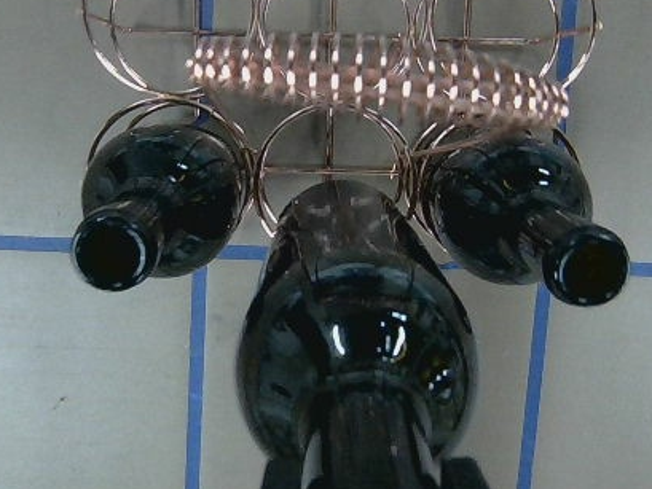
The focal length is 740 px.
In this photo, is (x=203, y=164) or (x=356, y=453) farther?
(x=203, y=164)

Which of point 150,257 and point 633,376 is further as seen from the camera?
point 633,376

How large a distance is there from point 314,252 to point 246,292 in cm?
27.8

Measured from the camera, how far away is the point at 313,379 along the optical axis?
0.633 ft

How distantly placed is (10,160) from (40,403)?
0.170 metres

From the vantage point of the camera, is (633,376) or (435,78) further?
(633,376)

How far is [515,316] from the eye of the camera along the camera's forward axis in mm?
516

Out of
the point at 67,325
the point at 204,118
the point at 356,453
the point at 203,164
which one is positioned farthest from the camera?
the point at 67,325

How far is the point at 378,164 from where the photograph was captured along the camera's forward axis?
493 mm

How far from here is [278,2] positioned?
47.6 cm

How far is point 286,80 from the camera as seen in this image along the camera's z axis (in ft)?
0.584

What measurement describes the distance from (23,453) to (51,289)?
0.121 meters

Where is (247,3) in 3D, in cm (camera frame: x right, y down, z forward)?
(-5.1, -15.7, 47.6)

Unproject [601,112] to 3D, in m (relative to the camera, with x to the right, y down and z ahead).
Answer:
(0.185, -0.089, 0.494)

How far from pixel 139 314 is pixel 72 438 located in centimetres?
10.3

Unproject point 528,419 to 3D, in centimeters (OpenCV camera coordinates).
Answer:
(14.4, 12.5, 52.9)

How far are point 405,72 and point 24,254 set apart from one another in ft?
1.289

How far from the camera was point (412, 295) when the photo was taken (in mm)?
206

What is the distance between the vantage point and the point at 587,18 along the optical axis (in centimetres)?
48.4

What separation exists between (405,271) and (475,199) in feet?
0.432

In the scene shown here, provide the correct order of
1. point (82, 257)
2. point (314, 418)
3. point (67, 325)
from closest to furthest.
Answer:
1. point (314, 418)
2. point (82, 257)
3. point (67, 325)

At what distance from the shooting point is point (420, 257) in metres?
0.243

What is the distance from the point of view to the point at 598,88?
49.2cm
